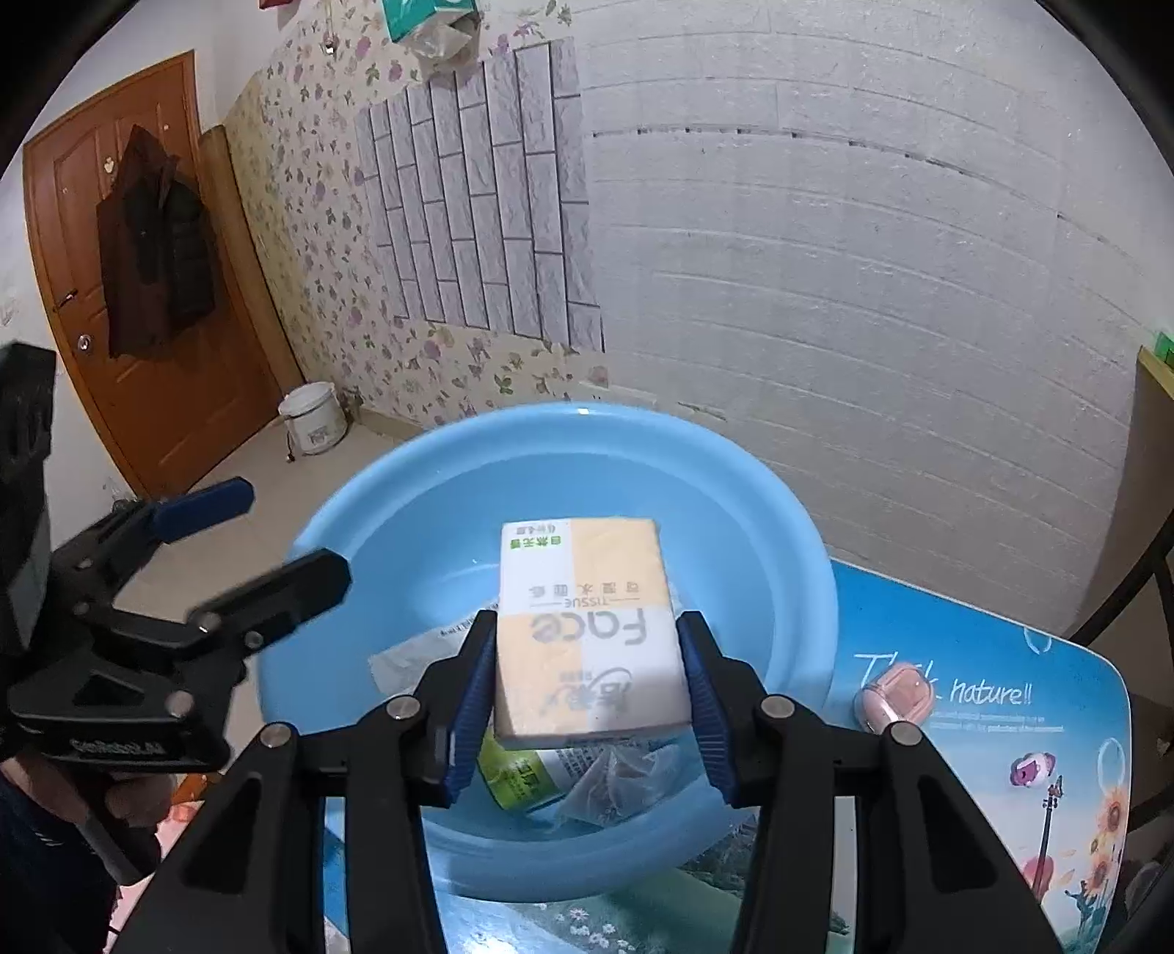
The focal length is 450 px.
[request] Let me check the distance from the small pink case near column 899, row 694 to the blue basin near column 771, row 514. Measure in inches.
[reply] Around 5 inches.
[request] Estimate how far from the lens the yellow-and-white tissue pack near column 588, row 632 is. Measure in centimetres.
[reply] Around 11 centimetres.
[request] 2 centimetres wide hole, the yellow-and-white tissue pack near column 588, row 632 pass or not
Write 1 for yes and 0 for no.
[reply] 0
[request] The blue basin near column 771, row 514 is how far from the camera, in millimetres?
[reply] Around 199 millimetres.
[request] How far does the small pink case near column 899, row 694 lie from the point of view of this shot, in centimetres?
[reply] Around 18 centimetres.
